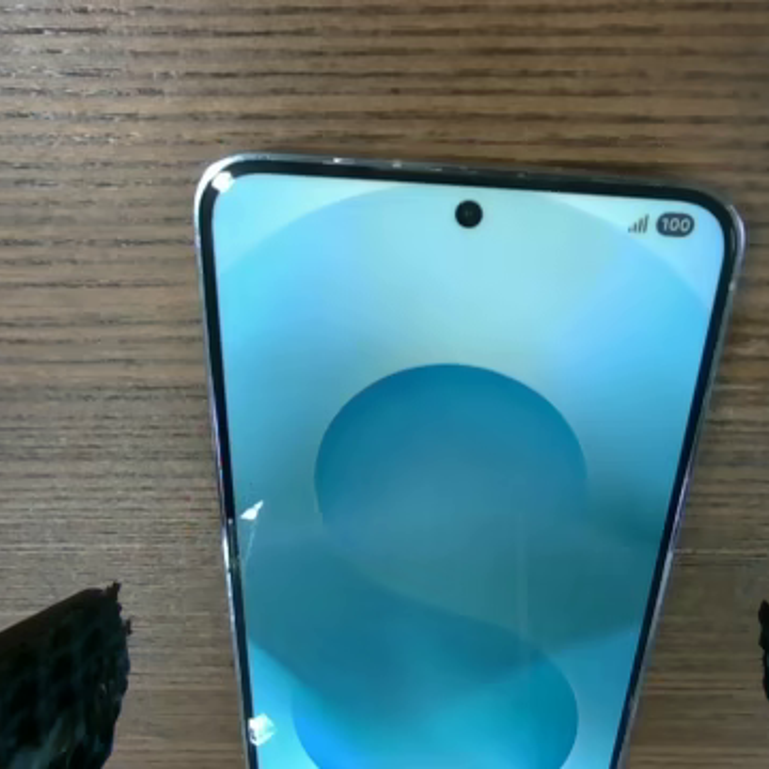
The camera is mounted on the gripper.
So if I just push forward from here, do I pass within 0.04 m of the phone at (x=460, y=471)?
Yep
